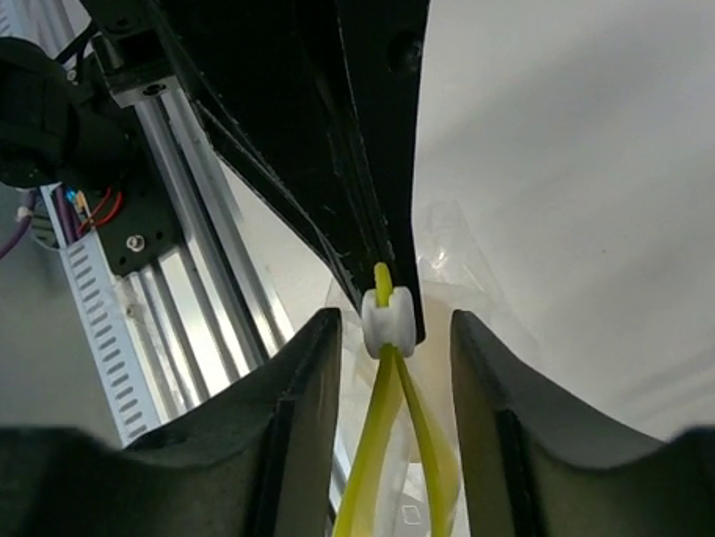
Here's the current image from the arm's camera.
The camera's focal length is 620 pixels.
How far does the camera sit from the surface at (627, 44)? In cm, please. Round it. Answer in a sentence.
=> From where the picture was taken, the surface at (627, 44) is about 38 centimeters away.
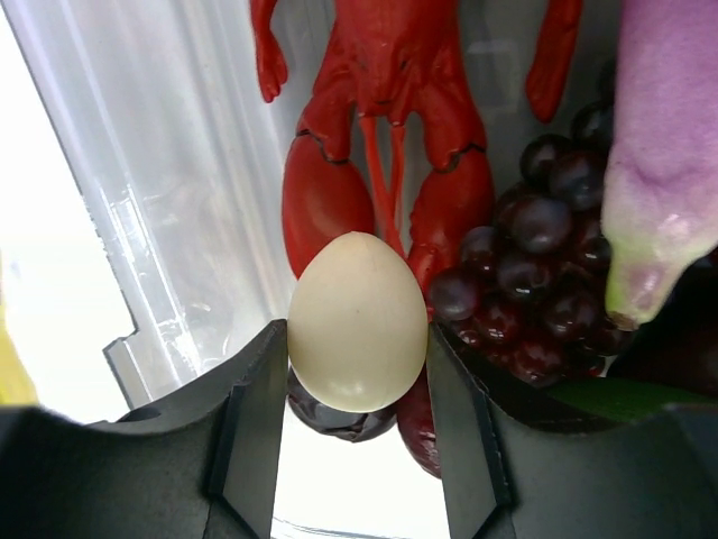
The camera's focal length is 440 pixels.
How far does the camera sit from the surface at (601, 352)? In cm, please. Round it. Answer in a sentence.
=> From where the picture was taken, the surface at (601, 352) is about 16 centimeters away.
